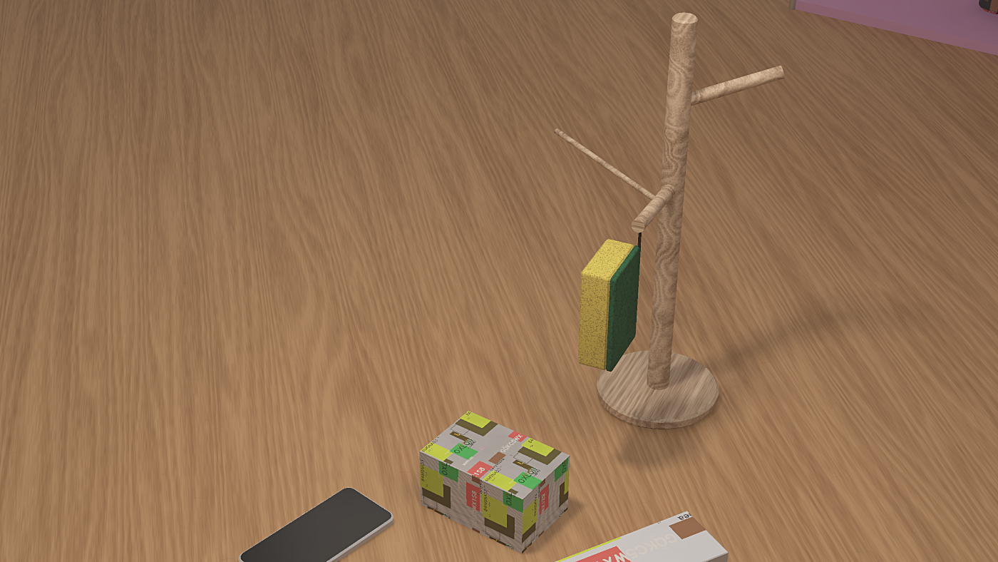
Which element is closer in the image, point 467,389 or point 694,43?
point 694,43

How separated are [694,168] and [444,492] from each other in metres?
0.813

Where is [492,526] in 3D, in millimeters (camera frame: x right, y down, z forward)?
(-6, 238, 1464)

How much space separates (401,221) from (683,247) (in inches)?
14.67

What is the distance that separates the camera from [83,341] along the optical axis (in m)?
1.761

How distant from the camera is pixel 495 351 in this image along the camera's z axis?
5.734ft

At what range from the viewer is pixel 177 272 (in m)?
1.890

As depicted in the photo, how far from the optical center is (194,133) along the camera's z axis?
221.9cm

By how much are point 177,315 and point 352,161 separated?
1.431ft

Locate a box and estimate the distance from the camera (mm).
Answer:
[495,481], 1441 mm

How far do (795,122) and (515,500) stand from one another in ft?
3.399

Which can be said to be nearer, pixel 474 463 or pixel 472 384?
pixel 474 463

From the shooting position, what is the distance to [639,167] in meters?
2.135

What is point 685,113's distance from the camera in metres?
1.485

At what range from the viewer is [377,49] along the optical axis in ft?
8.143

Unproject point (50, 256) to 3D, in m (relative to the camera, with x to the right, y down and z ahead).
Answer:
(-0.570, -0.031, 1.923)

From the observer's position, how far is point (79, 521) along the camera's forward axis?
149.4 cm

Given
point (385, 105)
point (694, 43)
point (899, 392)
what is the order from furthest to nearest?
point (385, 105) > point (899, 392) > point (694, 43)
